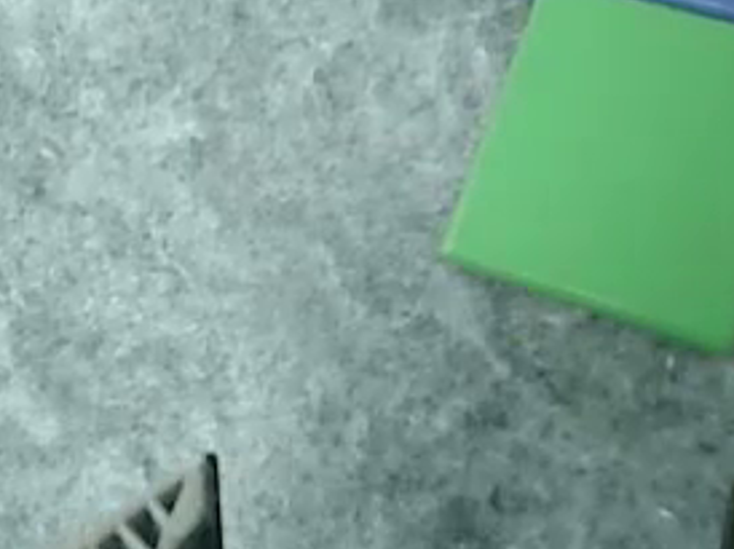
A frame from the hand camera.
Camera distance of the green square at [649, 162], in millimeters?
124
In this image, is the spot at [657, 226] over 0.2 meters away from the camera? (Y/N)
N
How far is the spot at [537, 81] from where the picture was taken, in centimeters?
12.8
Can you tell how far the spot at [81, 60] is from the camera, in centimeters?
15.6
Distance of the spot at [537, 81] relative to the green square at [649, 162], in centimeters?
1.4
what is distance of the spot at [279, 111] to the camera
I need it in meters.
0.148
